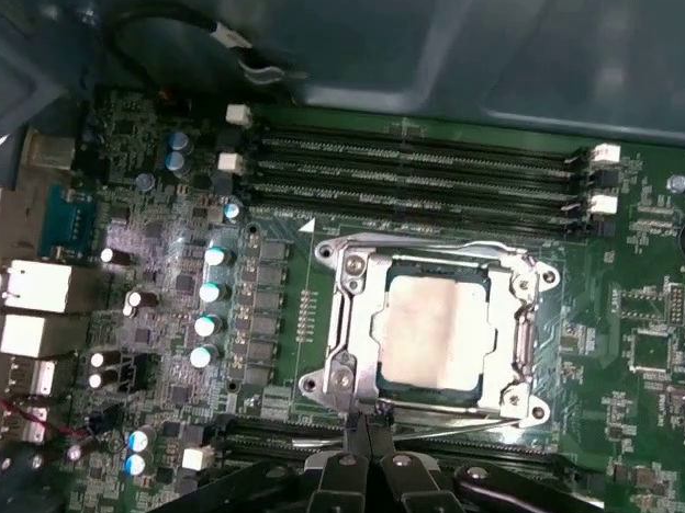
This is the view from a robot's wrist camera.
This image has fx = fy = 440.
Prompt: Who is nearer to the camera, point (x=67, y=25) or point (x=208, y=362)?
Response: point (x=67, y=25)

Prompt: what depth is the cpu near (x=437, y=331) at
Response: 17.5cm

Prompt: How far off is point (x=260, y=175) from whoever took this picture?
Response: 18.5cm

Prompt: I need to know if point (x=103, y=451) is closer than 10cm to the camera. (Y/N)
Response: N

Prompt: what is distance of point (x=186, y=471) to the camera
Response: 16.6cm

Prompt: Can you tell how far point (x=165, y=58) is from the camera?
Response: 16.6cm

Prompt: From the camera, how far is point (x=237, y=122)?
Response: 17.5cm

